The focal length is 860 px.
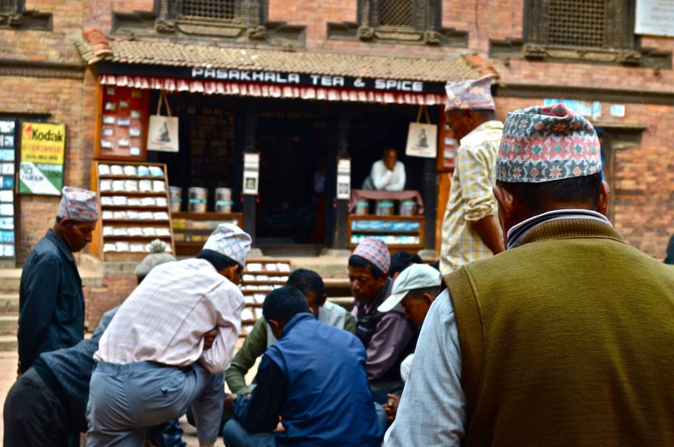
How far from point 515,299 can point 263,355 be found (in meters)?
3.10

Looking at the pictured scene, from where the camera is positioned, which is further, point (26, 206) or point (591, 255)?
point (26, 206)

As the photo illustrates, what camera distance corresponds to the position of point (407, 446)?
5.96 feet

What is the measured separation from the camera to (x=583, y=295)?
178 centimetres

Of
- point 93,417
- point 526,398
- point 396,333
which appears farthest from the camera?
point 396,333

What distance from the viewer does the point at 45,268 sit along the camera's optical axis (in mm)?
5094

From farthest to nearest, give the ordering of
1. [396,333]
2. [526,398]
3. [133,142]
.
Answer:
1. [133,142]
2. [396,333]
3. [526,398]

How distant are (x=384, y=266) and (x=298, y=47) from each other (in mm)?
8145

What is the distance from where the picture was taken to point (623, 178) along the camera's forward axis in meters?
14.9

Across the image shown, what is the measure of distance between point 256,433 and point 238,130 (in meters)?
9.20

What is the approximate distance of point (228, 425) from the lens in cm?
527

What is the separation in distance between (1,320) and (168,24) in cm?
518

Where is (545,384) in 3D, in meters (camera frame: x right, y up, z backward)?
(0.42, -0.33, -1.74)

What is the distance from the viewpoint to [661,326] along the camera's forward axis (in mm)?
1786

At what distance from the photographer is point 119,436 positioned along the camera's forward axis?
15.2 feet

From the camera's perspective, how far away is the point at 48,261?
5.11 meters

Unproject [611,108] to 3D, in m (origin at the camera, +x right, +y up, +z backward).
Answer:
(4.74, 1.98, -14.78)

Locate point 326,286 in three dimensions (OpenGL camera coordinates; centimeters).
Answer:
(-15, -91, -1246)

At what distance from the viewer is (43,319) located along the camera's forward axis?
5035mm

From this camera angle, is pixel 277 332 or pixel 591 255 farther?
pixel 277 332

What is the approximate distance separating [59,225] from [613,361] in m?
4.36

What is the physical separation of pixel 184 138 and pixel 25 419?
11147 millimetres

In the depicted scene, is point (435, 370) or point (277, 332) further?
point (277, 332)
